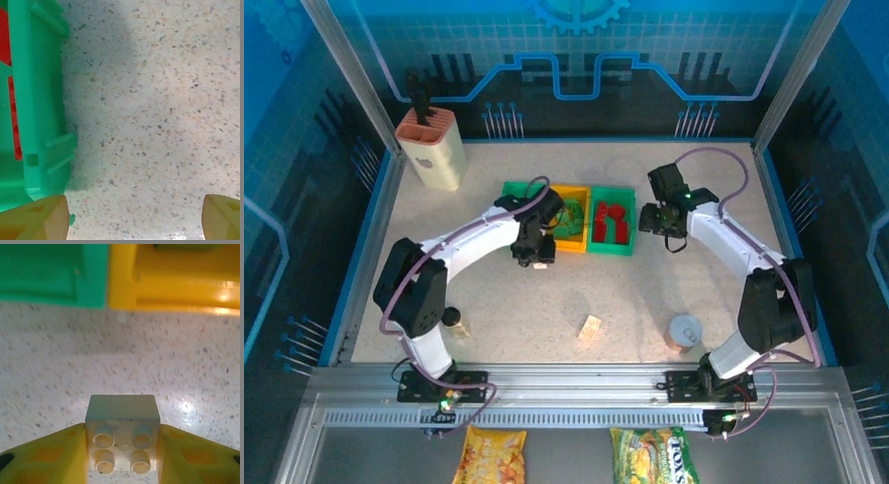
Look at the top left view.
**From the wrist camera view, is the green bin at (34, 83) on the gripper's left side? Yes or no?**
Yes

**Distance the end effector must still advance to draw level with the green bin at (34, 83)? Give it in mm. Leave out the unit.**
61

